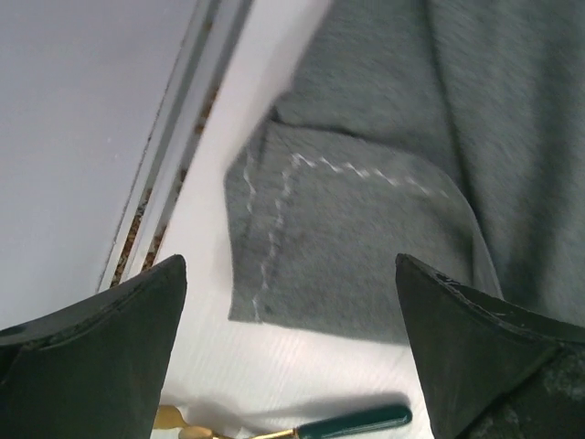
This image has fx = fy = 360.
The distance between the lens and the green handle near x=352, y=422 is 25.8 centimeters.
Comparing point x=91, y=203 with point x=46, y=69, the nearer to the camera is point x=46, y=69.
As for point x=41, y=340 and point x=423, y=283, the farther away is point x=423, y=283.
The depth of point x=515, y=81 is 20.4 centimeters.
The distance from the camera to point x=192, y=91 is 29.5 centimeters.
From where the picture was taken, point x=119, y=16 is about 22.8 centimeters away.
